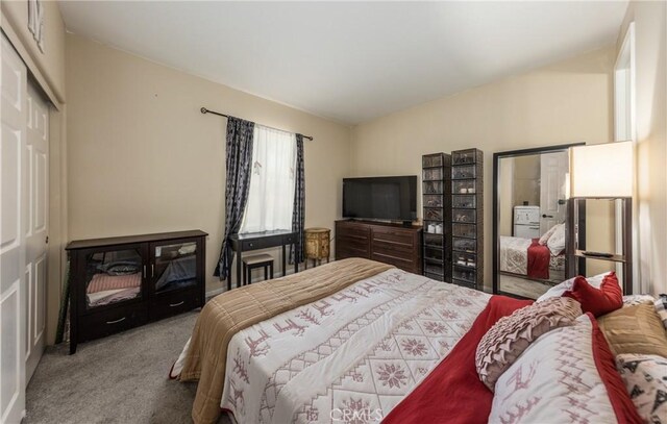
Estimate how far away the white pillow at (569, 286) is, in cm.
127.0
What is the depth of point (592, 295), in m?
1.089
